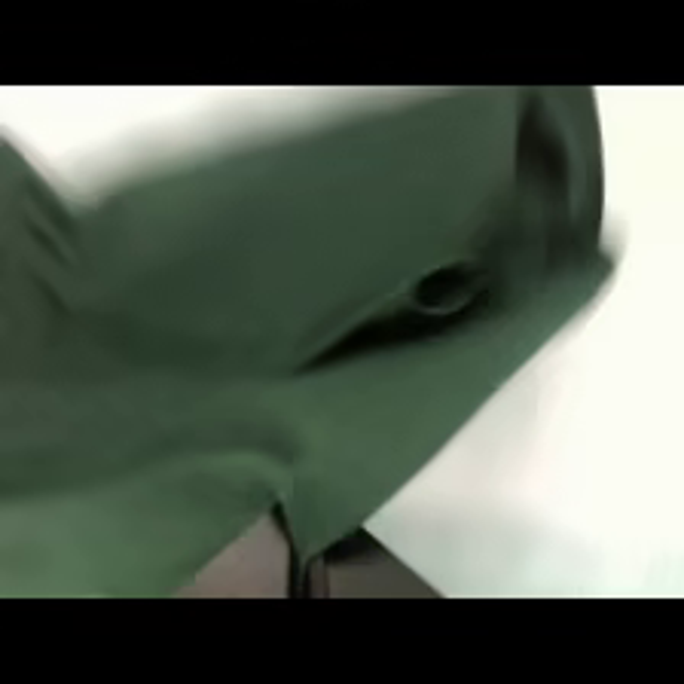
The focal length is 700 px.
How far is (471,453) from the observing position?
394 mm

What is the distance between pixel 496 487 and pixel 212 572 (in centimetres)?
28.0

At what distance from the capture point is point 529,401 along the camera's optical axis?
0.371 metres

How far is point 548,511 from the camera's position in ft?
1.228

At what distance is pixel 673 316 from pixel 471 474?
0.132 m

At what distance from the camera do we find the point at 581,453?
1.182ft

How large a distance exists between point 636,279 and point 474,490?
0.140 m

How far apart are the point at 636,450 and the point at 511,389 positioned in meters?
0.067

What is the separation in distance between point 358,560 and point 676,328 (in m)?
0.250

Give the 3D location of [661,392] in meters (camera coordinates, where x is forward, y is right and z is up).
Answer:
(0.334, 0.173, -0.006)

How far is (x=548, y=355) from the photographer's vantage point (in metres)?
0.362

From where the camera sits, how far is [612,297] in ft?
1.122

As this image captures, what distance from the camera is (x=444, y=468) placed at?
40.4 cm

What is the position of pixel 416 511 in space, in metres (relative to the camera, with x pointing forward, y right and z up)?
(0.418, 0.072, -0.079)

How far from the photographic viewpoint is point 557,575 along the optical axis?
1.227ft

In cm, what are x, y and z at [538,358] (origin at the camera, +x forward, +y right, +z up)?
(36.4, 12.6, 1.1)

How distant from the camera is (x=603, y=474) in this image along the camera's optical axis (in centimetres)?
35.6

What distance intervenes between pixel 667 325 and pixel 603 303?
0.100 feet
